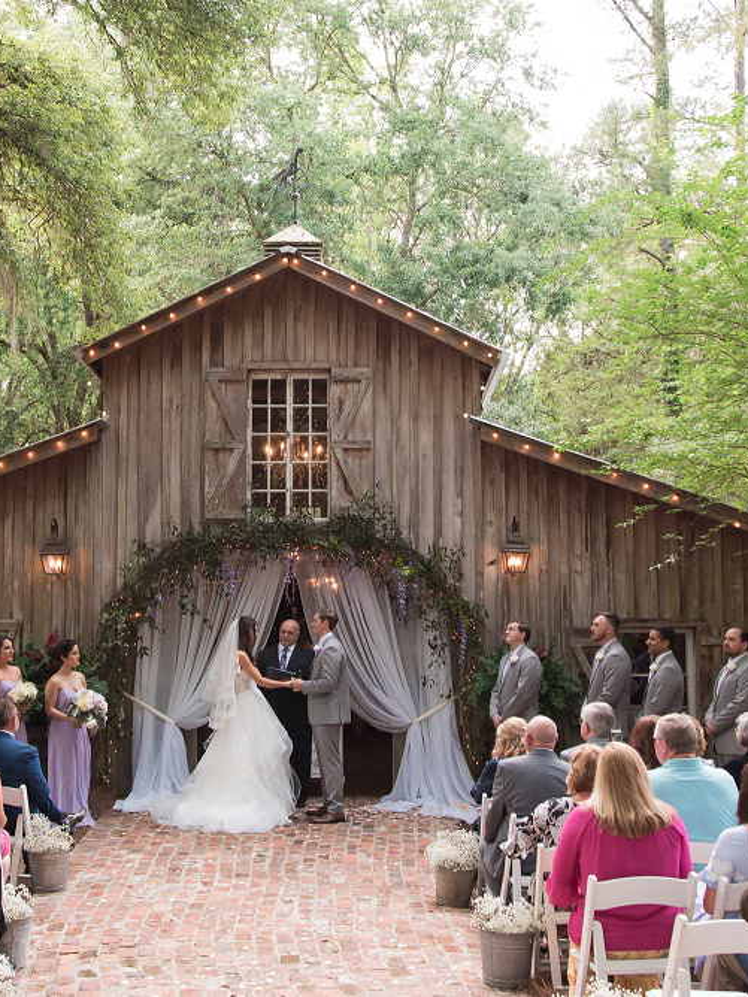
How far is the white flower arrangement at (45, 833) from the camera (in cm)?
820.3
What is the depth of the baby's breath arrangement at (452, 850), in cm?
782.0
